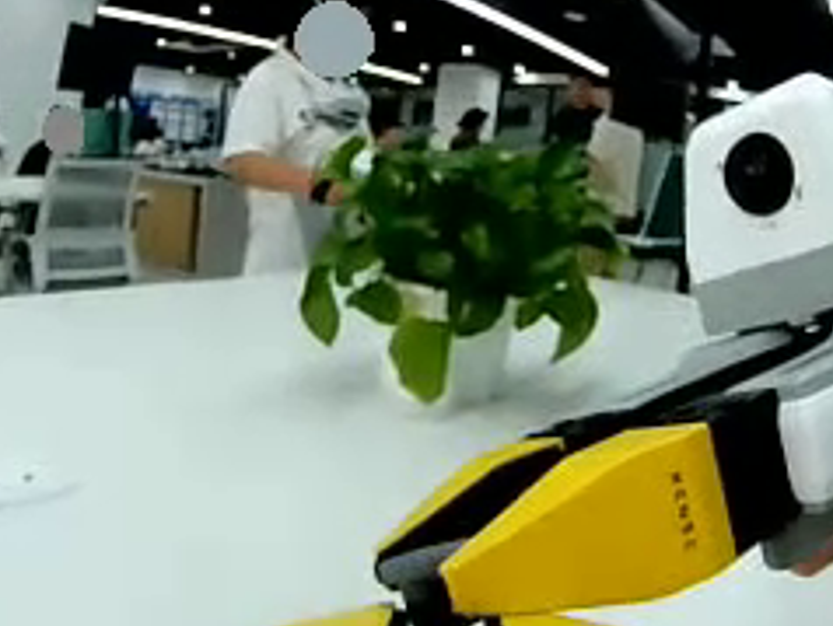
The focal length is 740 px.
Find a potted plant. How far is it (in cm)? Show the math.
Pixel: (456, 250)
Endpoints: (310, 269), (586, 274)
Apparent size = sqrt((586 - 310)^2 + (274 - 269)^2) = 276 px
Real size ≈ 28.1 cm
Distance from the camera = focal length * real size / apparent size = 740 * 28.1 / 276 = 75.3 cm
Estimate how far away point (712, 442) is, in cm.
12.3
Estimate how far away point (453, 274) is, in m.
0.714
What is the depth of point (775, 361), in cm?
18.5
